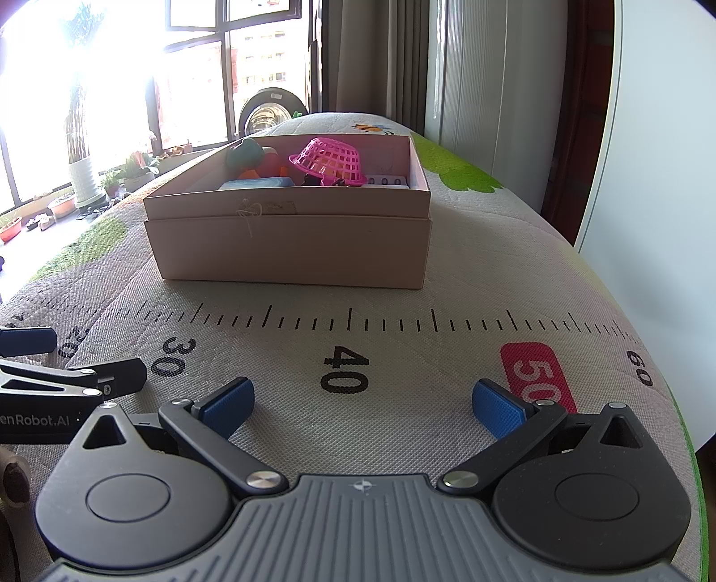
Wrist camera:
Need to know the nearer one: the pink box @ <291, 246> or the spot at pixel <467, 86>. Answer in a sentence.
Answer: Checking the pink box @ <291, 246> against the spot at pixel <467, 86>, the one with less depth is the pink box @ <291, 246>.
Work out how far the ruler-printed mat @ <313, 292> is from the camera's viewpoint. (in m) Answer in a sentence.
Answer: The camera is separated from the ruler-printed mat @ <313, 292> by 0.220 meters.
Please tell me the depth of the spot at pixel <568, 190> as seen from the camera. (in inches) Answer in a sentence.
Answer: The spot at pixel <568, 190> lies at roughly 30.5 inches from the camera.
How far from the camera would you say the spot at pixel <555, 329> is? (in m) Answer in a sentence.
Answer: The camera sees the spot at pixel <555, 329> at a depth of 0.193 meters.
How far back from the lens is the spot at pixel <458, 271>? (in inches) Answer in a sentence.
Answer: Along the camera's viewing axis, the spot at pixel <458, 271> is 9.6 inches out.
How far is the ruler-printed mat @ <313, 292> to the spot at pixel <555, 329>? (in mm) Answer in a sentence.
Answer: The distance of the ruler-printed mat @ <313, 292> from the spot at pixel <555, 329> is about 162 millimeters.
